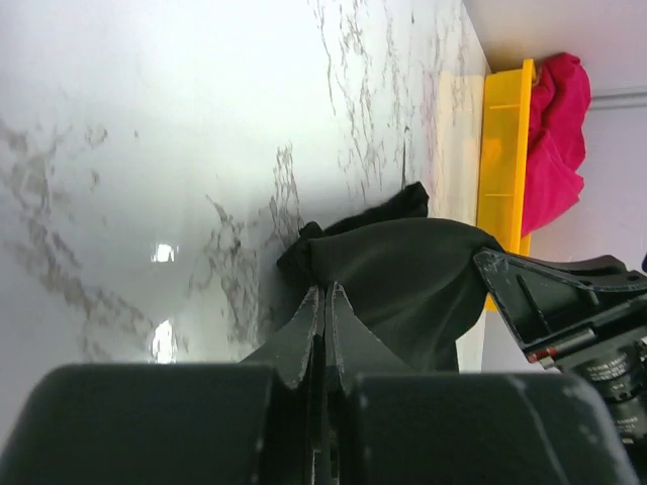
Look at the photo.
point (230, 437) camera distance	1.2 inches.
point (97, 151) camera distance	4.3 inches.
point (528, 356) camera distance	11.5 inches.
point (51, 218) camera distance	3.9 inches.
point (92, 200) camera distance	4.3 inches.
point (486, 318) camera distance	32.3 inches.
